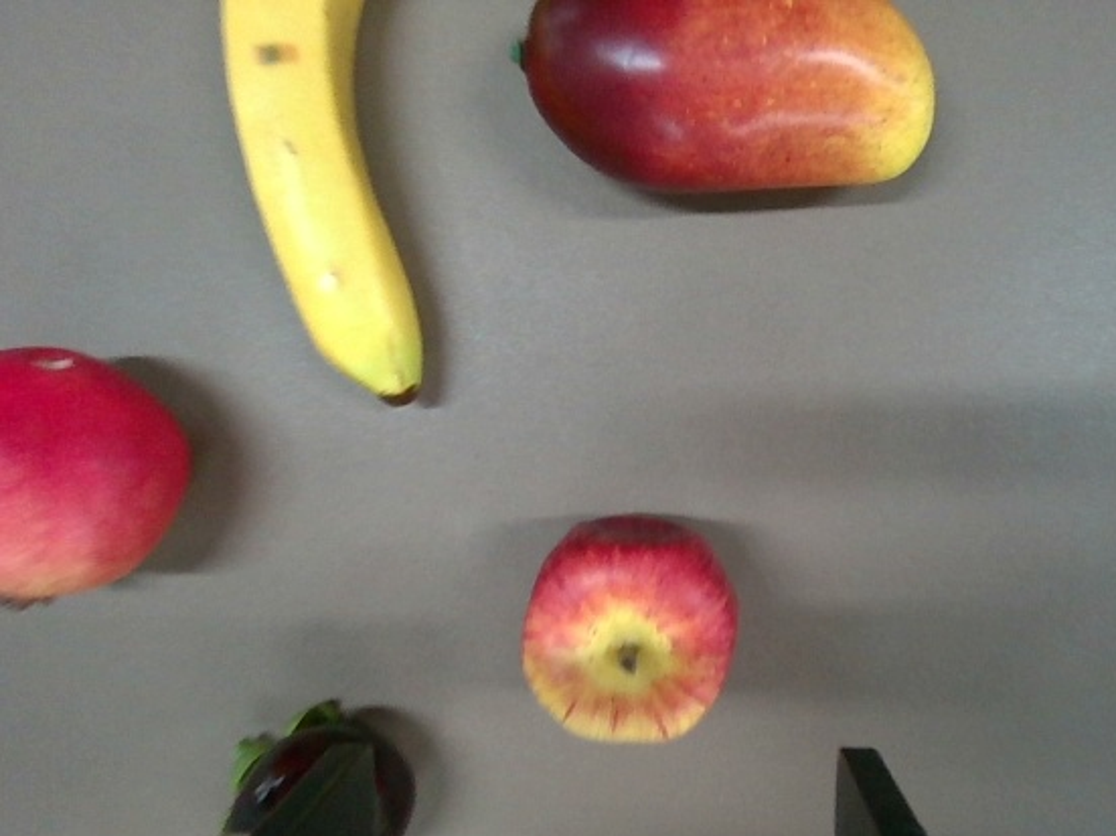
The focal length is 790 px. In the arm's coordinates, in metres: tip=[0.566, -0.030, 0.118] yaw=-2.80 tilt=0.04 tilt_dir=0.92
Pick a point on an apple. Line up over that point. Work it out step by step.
Apple: at (632, 612)
Going straight down, the gripper lands at: (627, 681)
Offset right in the image ≈ 0.002 m
Offset up in the image ≈ 0.021 m
Image right, in the arm's axes = (cos(yaw), sin(yaw)) = (cos(-2.80), sin(-2.80)) = (-0.942, -0.335)
Image up, in the arm's axes = (-sin(yaw), cos(yaw)) = (0.335, -0.942)
Move = offset right × image right + offset up × image up = 0.002 × (-0.942, -0.335) + 0.021 × (0.335, -0.942) = (0.005, -0.020) m
Target = tip + move = (0.566, -0.030) + (0.005, -0.020) = (0.571, -0.050) m
Length of the move = √(0.005² + (-0.020)²) = 0.021 m
Lined up to begin with (within 0.02 m)? 0.021 ≥ 0.02, so no
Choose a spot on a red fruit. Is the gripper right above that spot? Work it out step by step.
Red fruit: at (92, 446)
Going straight down, the gripper lands at: (627, 681)
Offset right in the image ≈ -0.161 m
Offset up in the image ≈ 0.071 m
Image right, in the arm's axes = (cos(yaw), sin(yaw)) = (cos(-2.80), sin(-2.80)) = (-0.942, -0.335)
Image up, in the arm's axes = (-sin(yaw), cos(yaw)) = (0.335, -0.942)
Move = offset right × image right + offset up × image up = -0.161 × (-0.942, -0.335) + 0.071 × (0.335, -0.942) = (0.175, -0.013) m
Target = tip + move = (0.566, -0.030) + (0.175, -0.013) = (0.741, -0.043) m
Length of the move = √(0.175² + (-0.013)²) = 0.175 m
Lined up (within 0.02 m)? 0.175 ≥ 0.02, so no
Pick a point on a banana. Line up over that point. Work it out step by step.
Banana: at (290, 49)
Going straight down, the gripper lands at: (627, 681)
Offset right in the image ≈ -0.098 m
Offset up in the image ≈ 0.188 m
Image right, in the arm's axes = (cos(yaw), sin(yaw)) = (cos(-2.80), sin(-2.80)) = (-0.942, -0.335)
Image up, in the arm's axes = (-sin(yaw), cos(yaw)) = (0.335, -0.942)
Move = offset right × image right + offset up × image up = -0.098 × (-0.942, -0.335) + 0.188 × (0.335, -0.942) = (0.155, -0.144) m
Target = tip + move = (0.566, -0.030) + (0.155, -0.144) = (0.721, -0.174) m
Length of the move = √(0.155² + (-0.144)²) = 0.212 m
Lined up to begin with (within 0.02 m)? 0.212 ≥ 0.02, so no
